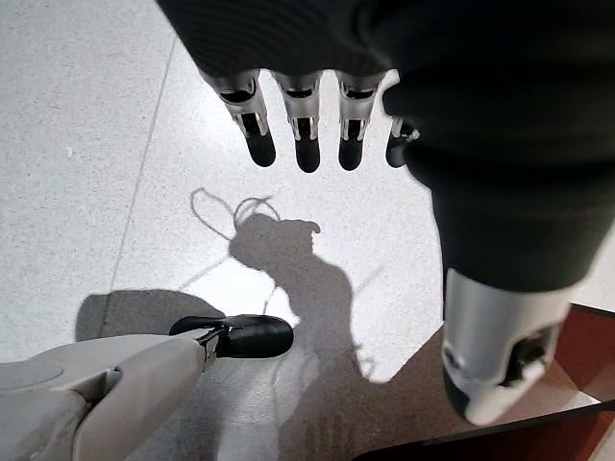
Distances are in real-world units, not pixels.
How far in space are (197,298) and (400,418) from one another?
16.58 inches

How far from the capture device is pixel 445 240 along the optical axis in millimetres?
73

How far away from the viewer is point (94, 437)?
0.568 feet

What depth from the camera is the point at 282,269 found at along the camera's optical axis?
537mm

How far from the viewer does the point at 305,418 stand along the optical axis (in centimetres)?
52.5

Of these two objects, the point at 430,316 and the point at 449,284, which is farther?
the point at 430,316

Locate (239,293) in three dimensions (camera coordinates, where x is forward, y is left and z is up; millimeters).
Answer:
(522, 129, -80)

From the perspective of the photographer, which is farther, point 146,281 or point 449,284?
point 146,281

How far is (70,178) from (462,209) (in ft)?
2.02

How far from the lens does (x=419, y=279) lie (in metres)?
0.58

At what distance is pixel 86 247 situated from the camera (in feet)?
1.59

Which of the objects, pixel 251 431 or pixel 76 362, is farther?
pixel 251 431

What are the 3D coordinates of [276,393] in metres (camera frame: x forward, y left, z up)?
(0.521, 0.065, -0.252)

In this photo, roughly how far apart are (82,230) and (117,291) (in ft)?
0.38

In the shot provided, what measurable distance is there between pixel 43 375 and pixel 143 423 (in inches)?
2.75

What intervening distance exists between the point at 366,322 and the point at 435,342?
0.14 meters

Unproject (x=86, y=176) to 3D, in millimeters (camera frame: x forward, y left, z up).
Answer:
(496, 373, 117)

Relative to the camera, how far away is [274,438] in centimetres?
51.6

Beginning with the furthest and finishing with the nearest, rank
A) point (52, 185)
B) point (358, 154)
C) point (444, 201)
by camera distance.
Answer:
point (52, 185) → point (358, 154) → point (444, 201)

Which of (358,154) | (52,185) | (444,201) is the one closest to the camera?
(444,201)

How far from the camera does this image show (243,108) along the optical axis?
0.13m

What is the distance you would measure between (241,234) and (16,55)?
48.1cm

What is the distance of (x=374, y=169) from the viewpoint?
581mm
